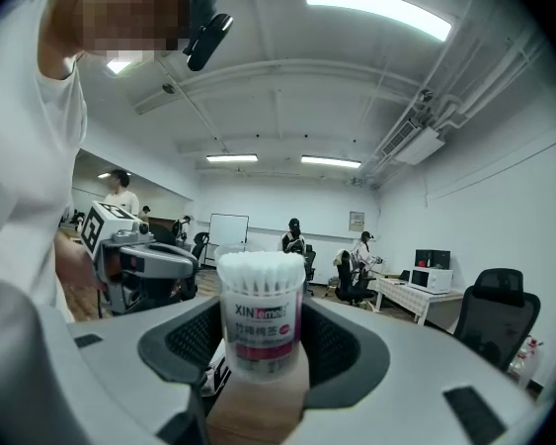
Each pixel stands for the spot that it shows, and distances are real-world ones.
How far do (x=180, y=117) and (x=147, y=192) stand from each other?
373.5cm

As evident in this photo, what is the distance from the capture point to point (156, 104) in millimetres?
1932

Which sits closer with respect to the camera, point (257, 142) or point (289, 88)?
point (289, 88)

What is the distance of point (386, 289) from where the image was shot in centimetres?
178.5

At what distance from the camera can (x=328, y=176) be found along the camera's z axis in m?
4.166

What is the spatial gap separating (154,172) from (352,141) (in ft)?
15.561

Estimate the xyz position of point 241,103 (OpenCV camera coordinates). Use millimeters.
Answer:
(-634, -2232, 2318)

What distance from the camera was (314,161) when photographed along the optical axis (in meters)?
2.943

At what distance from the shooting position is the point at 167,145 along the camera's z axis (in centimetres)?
311.0

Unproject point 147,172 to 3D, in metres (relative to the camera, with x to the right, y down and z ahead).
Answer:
(-3.060, -1.222, 2.704)

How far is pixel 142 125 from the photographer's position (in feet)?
7.291

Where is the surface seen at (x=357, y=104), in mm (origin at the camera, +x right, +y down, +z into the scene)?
(1399, -2023, 2066)

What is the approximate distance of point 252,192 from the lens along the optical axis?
4.524 m

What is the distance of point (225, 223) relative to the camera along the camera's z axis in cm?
407.3

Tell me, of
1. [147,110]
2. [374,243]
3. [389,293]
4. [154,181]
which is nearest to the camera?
[389,293]

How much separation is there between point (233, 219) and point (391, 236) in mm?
4179

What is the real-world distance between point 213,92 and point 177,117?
1.313 metres

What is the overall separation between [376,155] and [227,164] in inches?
157.56

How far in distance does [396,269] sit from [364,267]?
928 millimetres

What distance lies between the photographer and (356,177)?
3.873 m

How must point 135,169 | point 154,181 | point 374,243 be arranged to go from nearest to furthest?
point 135,169, point 154,181, point 374,243

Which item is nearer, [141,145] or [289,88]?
[289,88]

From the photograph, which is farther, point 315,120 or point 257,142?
point 257,142
